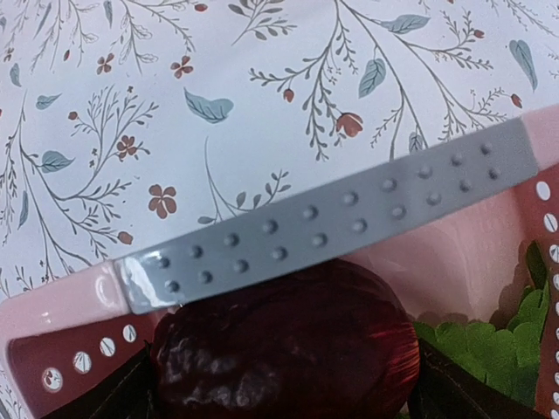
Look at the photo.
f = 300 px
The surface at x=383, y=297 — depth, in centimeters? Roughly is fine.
8 centimeters
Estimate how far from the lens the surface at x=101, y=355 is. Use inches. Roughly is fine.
4 inches
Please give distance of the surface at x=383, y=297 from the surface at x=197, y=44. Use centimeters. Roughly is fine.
14 centimeters
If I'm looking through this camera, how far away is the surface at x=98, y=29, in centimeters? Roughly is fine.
14 centimeters
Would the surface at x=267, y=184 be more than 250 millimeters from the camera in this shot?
No
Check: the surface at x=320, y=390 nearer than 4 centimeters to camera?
No
